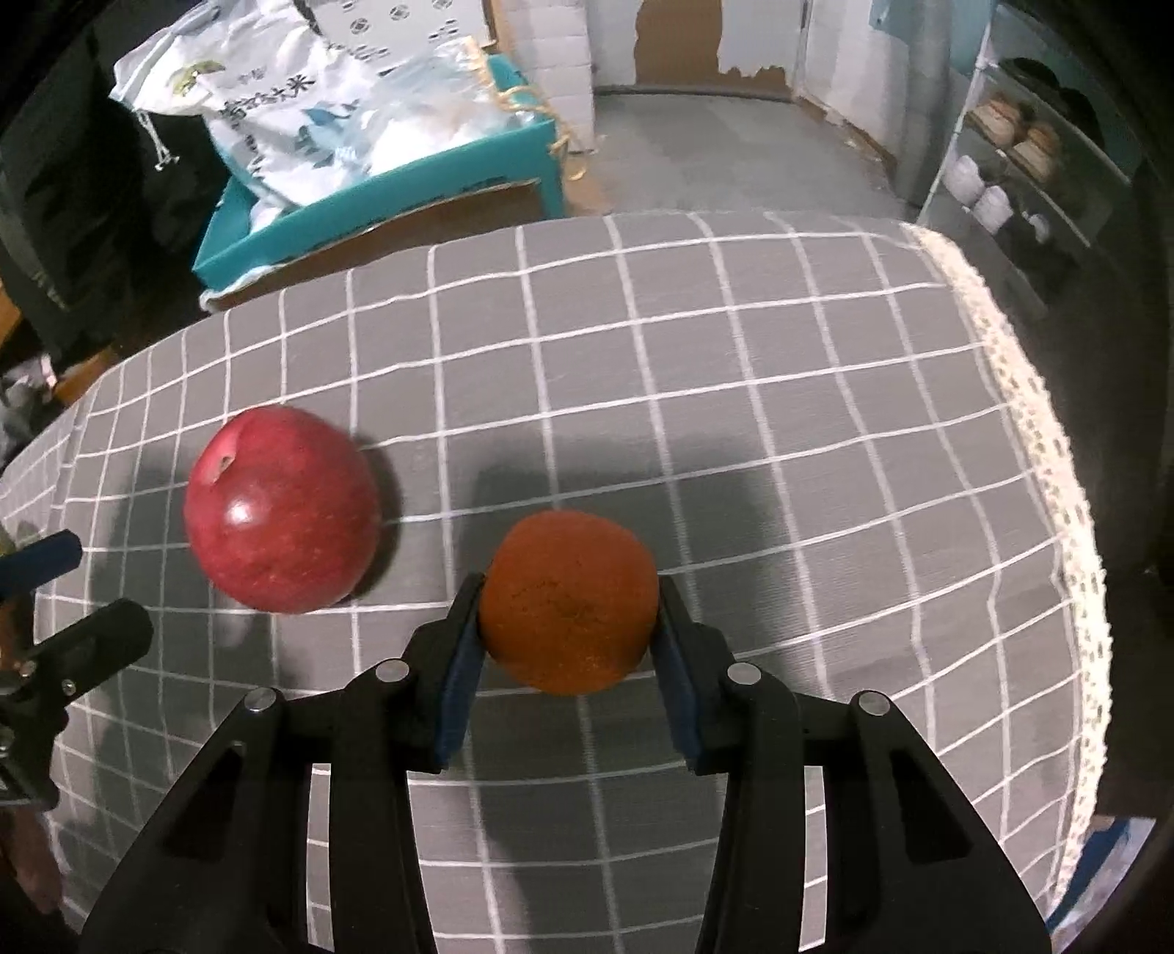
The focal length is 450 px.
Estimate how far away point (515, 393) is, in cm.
17.1
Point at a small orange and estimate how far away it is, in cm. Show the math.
Location: (572, 591)
Opposite edges: (485, 580), (652, 626)
Apparent size = √((652 − 485)² + (626 − 580)²) = 173 px
Actual size ≈ 3.8 cm
Distance = focal length × actual size / apparent size = 450 × 3.8 / 173 = 9.9 cm
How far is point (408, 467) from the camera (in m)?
0.17
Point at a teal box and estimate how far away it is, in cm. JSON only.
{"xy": [515, 153], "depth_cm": 30.0}
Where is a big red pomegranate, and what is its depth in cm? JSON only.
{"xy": [283, 521], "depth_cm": 10.7}
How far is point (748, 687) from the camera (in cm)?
6.9
